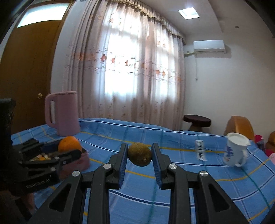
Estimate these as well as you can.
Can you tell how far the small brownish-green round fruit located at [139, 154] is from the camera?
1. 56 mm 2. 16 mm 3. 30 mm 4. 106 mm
4
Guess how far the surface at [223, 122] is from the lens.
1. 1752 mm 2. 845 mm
1
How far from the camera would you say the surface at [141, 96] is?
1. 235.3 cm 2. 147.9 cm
2
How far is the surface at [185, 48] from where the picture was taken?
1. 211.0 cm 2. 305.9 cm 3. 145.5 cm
1
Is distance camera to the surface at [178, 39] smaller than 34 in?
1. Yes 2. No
2
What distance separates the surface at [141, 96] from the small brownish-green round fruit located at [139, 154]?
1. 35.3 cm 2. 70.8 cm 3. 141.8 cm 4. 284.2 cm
3
